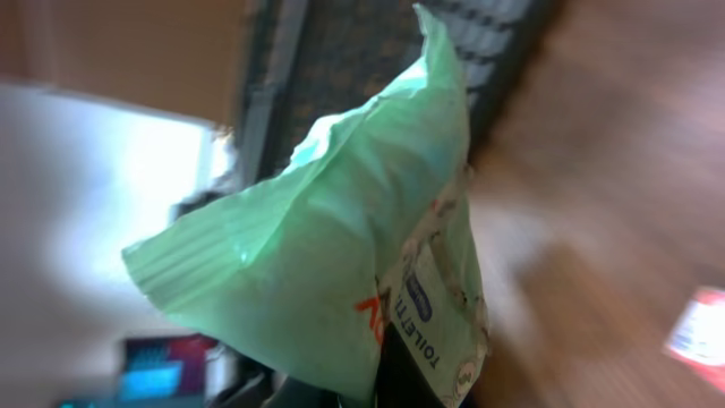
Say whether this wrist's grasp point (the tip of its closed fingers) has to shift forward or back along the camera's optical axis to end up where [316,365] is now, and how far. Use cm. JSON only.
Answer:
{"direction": "back", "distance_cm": 2.9}

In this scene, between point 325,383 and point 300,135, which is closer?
point 325,383

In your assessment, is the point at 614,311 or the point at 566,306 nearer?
the point at 614,311

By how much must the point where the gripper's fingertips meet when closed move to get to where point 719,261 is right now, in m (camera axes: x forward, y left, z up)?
(0.153, -0.245, -0.005)

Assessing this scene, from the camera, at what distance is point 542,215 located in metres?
0.371

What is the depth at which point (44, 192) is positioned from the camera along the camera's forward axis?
2.174 m

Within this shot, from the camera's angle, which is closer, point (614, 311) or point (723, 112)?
point (723, 112)

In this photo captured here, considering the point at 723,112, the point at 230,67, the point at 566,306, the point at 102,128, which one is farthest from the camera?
the point at 102,128

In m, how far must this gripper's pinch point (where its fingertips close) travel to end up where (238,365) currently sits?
0.320

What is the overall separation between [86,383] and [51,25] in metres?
3.436

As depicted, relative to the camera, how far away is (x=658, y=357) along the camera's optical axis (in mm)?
273

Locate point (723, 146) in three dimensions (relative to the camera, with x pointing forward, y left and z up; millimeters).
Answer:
(250, -250, 38)

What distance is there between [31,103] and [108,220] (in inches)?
30.99

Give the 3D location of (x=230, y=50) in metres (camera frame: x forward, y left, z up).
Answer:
(0.748, 0.263, 0.311)

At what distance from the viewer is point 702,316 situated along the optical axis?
0.754 feet

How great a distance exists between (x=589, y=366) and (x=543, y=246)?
0.112 m

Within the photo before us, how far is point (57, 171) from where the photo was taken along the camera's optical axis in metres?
2.136

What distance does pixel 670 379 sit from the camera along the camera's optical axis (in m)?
0.266

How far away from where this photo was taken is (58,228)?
2308mm

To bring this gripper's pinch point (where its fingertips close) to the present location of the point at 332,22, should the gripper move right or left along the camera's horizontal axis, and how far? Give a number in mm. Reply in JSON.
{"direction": "left", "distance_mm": 24}

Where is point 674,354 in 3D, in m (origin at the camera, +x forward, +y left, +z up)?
(0.265, -0.229, -0.110)

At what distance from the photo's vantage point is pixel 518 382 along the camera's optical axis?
381 mm

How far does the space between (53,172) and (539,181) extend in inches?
104.41

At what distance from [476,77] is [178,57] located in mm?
609

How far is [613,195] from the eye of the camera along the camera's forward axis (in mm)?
311

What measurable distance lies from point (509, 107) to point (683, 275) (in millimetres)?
235

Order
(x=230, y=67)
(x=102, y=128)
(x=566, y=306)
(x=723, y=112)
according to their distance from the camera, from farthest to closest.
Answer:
(x=102, y=128) > (x=230, y=67) > (x=566, y=306) > (x=723, y=112)
